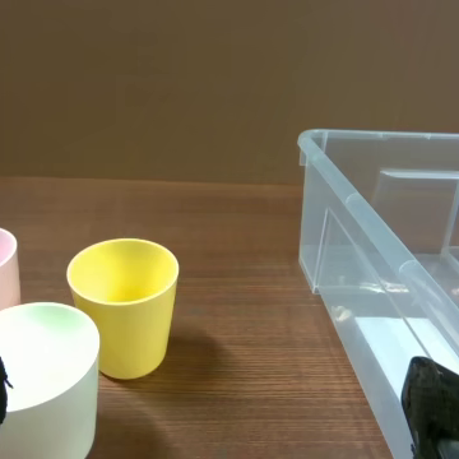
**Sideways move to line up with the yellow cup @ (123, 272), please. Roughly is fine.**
Left by 7 centimetres

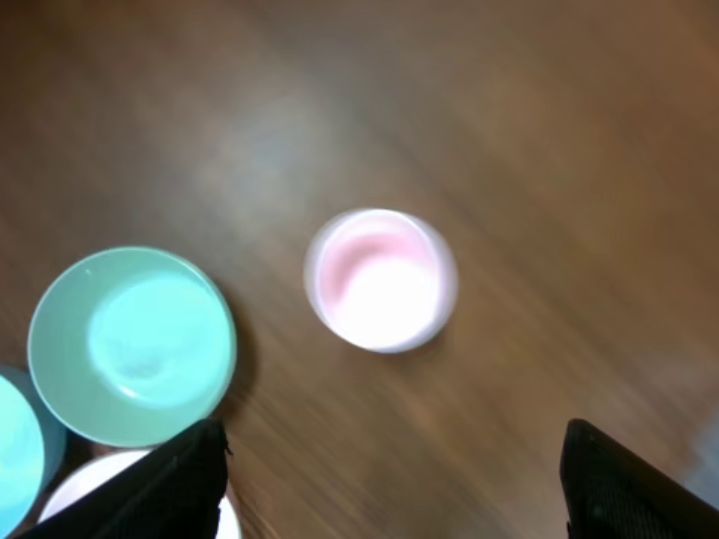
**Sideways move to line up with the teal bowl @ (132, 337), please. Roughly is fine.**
Left by 18 centimetres

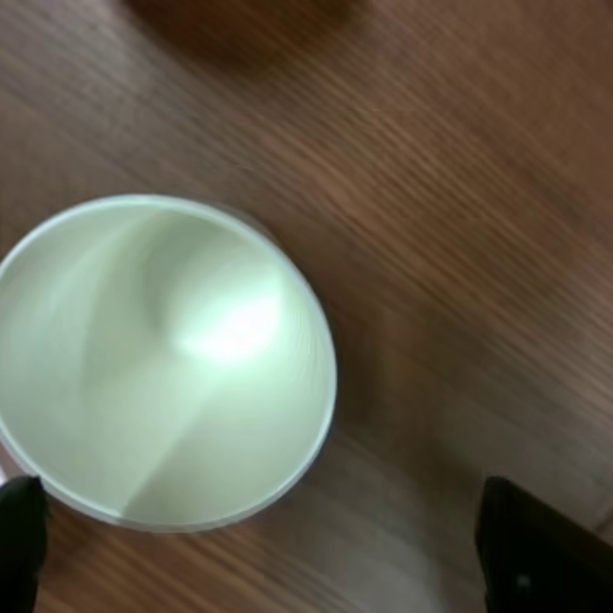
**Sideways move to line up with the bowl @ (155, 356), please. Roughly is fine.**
Left by 4 centimetres

